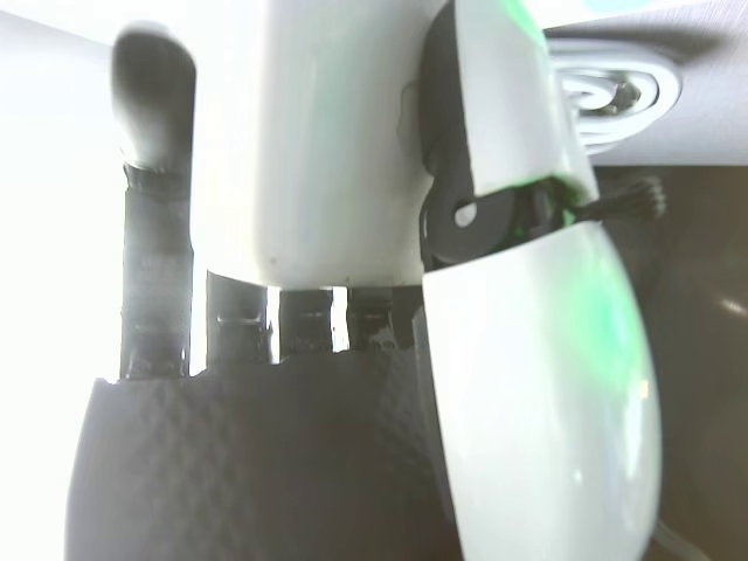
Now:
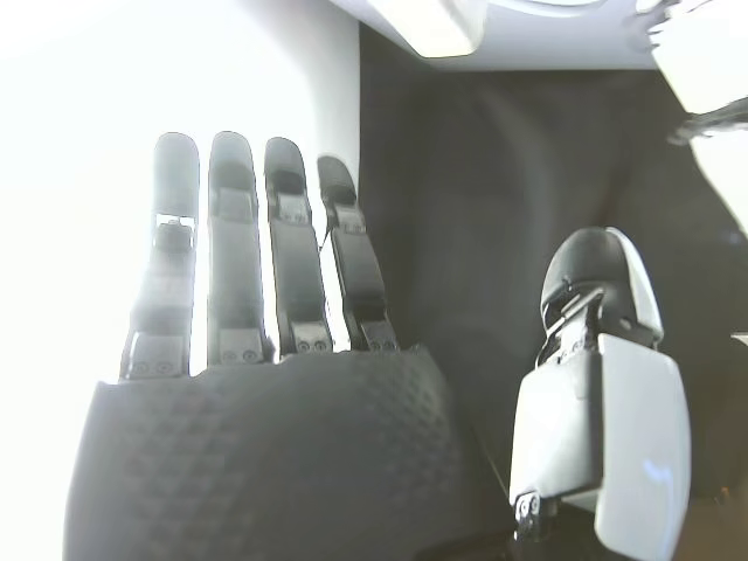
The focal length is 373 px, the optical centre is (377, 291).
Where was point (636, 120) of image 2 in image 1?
[658, 219]
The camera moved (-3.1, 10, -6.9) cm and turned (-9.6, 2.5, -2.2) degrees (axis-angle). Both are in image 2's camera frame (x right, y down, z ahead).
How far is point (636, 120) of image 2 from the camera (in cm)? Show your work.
Match in image 1: (658, 219)
Lens distortion: too large to triangulate
Depth: about 57.5 cm
